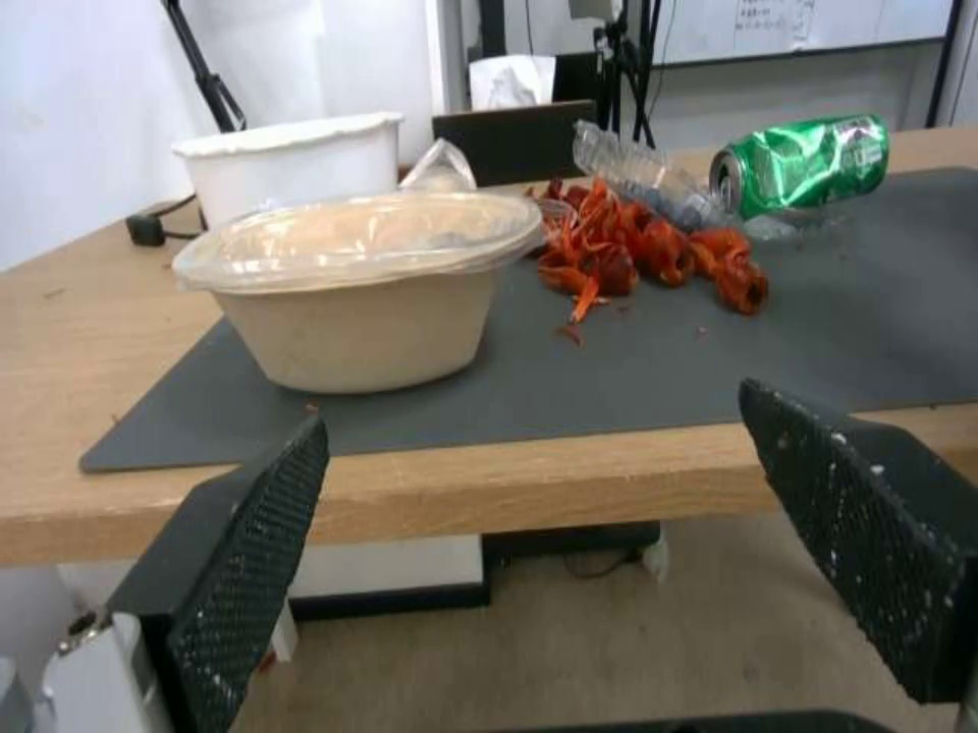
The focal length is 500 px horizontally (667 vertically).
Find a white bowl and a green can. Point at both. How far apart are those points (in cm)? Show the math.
White bowl: at (260, 169), depth ≈ 42.8 cm
Green can: at (810, 164), depth ≈ 43.8 cm
Difference across the image ≈ 48.5 cm
Depth difference = 43.8 - 42.8 = 1.0 cm
Straight-line distance = sqrt(difference across the image^2 + depth difference^2) = sqrt(48.5^2 + 1.0^2) = 48.5 cm
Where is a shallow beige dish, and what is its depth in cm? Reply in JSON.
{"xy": [362, 293], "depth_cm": 23.8}
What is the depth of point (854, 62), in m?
2.559
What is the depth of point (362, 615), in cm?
117.1
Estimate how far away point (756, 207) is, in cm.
43.4
